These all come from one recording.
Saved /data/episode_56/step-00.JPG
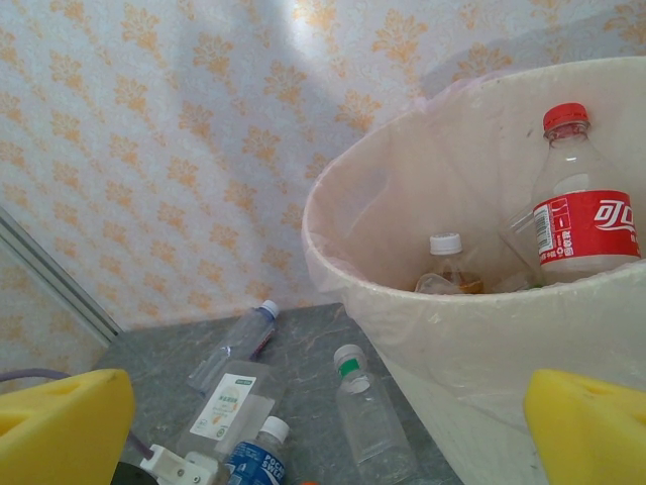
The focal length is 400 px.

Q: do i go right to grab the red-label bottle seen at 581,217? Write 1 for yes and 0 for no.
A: 1
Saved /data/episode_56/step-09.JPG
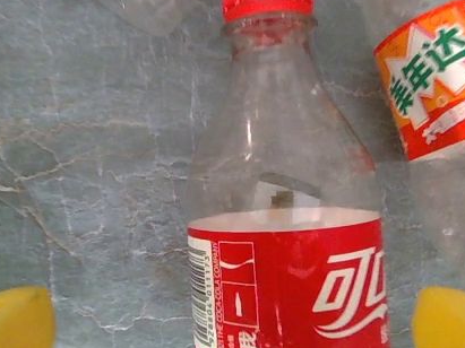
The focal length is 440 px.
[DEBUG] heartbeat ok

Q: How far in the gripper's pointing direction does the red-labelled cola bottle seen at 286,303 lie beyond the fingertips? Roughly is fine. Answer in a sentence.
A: Depth-wise, along the approach, the red-labelled cola bottle seen at 286,303 lies in front of the fingers by 16 mm.
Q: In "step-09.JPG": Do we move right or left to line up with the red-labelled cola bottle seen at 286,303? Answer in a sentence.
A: To reach the red-labelled cola bottle seen at 286,303, the hand has to go right.
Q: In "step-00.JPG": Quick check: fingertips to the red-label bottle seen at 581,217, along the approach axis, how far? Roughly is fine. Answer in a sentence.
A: The red-label bottle seen at 581,217 lies ahead of the gripper tips, along the gripper axis, by 178 mm.
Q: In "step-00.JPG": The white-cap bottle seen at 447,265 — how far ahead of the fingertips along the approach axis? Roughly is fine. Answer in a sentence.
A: Looking down the gripper's axis, the fingertips are behind the white-cap bottle seen at 447,265 by 276 mm.
